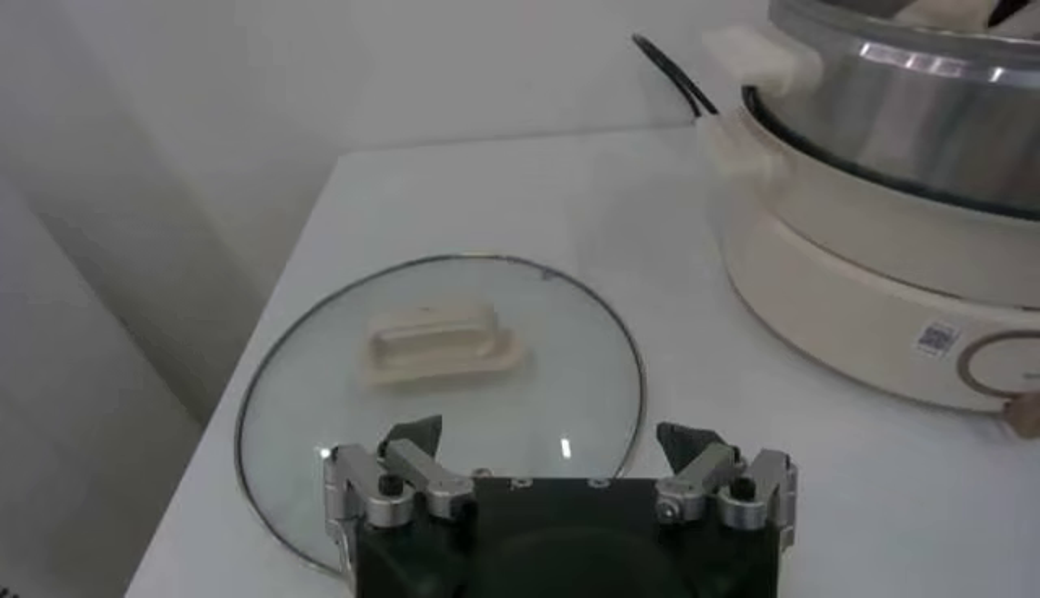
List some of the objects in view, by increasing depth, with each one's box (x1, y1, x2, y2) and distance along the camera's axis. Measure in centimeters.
cream electric cooker: [700, 0, 1040, 434], 29.8 cm
glass pot lid: [236, 255, 645, 570], 38.6 cm

